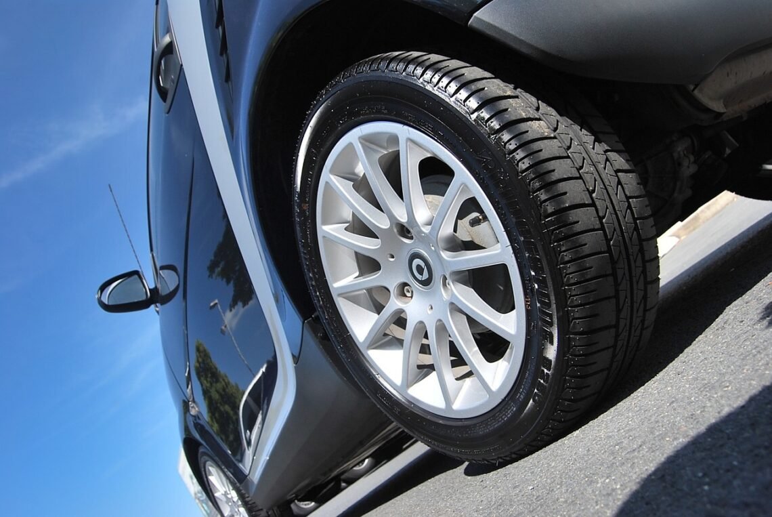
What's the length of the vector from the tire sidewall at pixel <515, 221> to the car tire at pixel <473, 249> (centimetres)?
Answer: 13.6 centimeters
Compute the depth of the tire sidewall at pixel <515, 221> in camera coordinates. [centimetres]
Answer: 110.2 centimeters
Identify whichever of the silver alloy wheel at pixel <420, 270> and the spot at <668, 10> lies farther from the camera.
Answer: The silver alloy wheel at pixel <420, 270>
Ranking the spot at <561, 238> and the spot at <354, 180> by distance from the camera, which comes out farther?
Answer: The spot at <354, 180>
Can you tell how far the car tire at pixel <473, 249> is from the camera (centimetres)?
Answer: 123.0 centimeters
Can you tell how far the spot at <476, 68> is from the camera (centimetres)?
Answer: 114.0 centimeters
